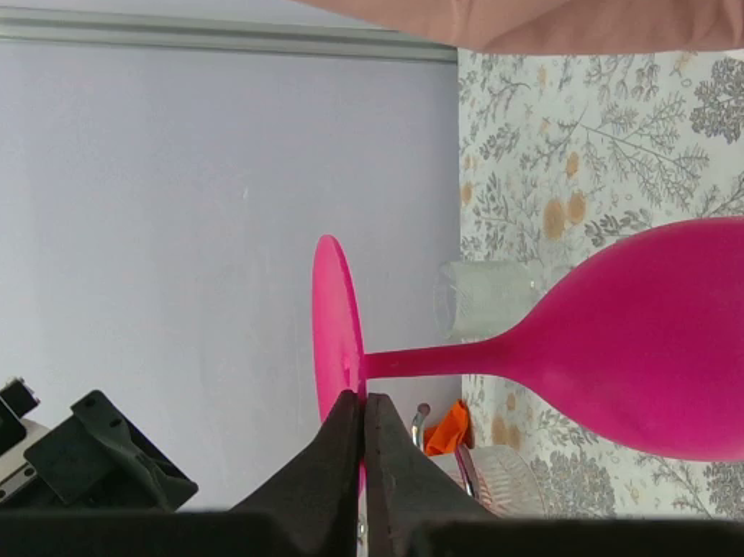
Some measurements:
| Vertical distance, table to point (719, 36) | 8 centimetres |
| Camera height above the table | 29 centimetres |
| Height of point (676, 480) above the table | 0 centimetres |
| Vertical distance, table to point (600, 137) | 0 centimetres |
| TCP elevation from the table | 26 centimetres |
